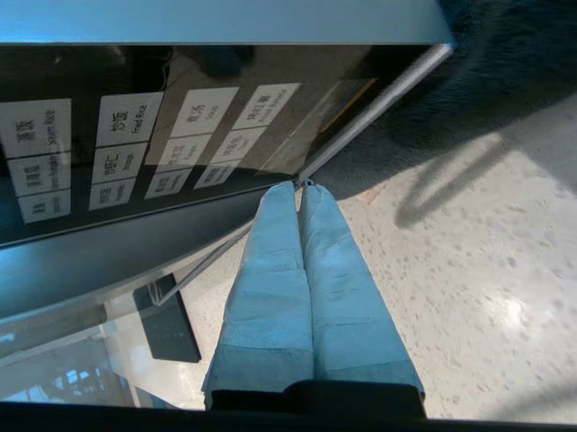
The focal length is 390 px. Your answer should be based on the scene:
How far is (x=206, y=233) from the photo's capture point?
16.9 centimetres

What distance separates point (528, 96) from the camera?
139mm

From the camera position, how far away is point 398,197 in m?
0.20

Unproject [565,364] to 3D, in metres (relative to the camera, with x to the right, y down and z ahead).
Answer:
(0.106, 0.057, 0.156)

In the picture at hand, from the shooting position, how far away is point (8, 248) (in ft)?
0.41

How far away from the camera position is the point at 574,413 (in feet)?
0.52

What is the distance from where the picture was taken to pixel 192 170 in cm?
13.7

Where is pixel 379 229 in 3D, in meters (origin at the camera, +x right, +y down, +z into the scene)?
(0.048, 0.007, 0.211)

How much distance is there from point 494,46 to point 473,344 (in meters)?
0.13

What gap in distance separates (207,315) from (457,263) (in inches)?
12.74

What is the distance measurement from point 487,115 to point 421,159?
34 millimetres

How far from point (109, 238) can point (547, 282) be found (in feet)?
0.55

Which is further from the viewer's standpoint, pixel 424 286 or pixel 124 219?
pixel 424 286

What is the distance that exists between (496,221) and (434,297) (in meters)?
0.05

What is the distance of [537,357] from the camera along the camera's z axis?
0.535 feet

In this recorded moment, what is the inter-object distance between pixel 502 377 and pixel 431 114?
11.9 centimetres

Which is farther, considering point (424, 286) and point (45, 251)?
point (424, 286)

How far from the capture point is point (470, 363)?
188 mm

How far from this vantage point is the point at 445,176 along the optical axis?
0.571 ft

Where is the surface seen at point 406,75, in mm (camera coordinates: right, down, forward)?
(40, -48, 137)

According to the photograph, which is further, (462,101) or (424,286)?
(424,286)
